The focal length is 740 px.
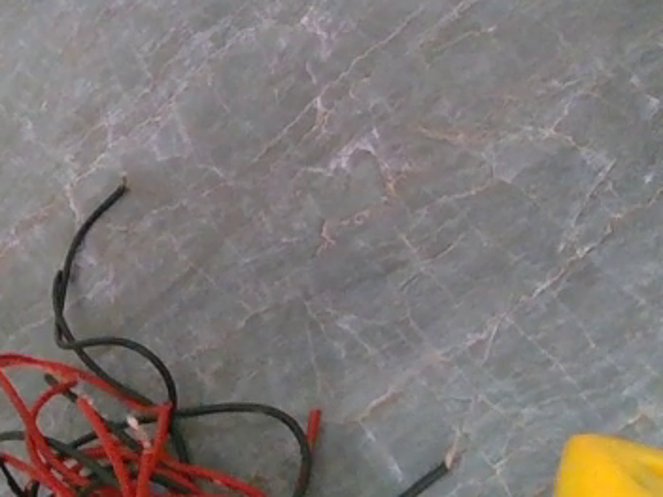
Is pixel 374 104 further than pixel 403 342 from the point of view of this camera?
Yes

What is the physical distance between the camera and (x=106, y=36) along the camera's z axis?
0.384 m

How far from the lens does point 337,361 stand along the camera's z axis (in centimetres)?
27.7

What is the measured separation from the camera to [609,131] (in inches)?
10.23

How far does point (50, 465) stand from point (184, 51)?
19.9cm

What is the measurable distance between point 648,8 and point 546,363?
5.17 inches

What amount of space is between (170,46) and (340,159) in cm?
12.3

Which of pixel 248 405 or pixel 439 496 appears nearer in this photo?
pixel 439 496

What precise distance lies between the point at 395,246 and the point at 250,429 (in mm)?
88

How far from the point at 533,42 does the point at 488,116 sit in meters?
0.033

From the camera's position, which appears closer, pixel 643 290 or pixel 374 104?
pixel 643 290

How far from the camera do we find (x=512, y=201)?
0.876ft

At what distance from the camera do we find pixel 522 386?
0.815 feet

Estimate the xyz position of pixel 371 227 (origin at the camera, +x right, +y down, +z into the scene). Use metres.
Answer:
(0.015, -0.008, 0.287)

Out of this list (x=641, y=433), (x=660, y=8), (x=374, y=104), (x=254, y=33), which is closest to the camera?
(x=641, y=433)

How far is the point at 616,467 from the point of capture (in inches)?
3.34

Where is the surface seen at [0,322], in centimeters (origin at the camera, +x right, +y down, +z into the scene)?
(-16.3, 3.7, 35.5)

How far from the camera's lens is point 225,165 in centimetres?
32.5

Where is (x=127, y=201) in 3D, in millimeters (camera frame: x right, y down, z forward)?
(-97, -22, 343)

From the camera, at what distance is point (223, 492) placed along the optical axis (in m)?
0.278

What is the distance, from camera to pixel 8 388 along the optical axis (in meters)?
0.306

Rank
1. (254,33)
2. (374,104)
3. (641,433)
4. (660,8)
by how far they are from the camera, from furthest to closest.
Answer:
(254,33)
(374,104)
(660,8)
(641,433)

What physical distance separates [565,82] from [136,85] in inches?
8.12
